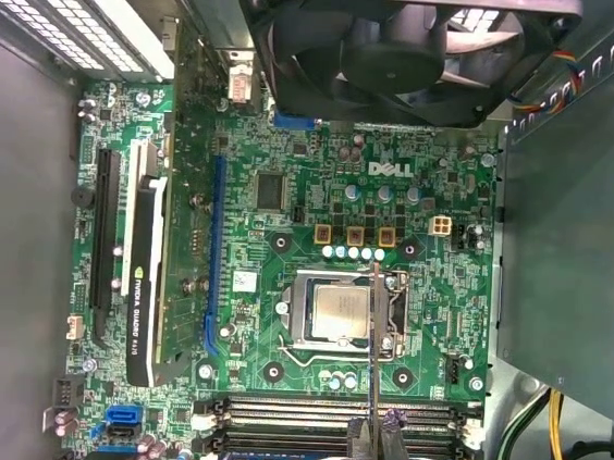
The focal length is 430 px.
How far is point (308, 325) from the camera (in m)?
0.25
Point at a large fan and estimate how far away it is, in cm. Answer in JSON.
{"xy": [427, 62], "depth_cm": 14.8}
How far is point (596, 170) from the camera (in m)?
0.17
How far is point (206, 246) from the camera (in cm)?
22.9
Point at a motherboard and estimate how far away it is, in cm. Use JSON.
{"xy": [267, 256], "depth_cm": 25.2}
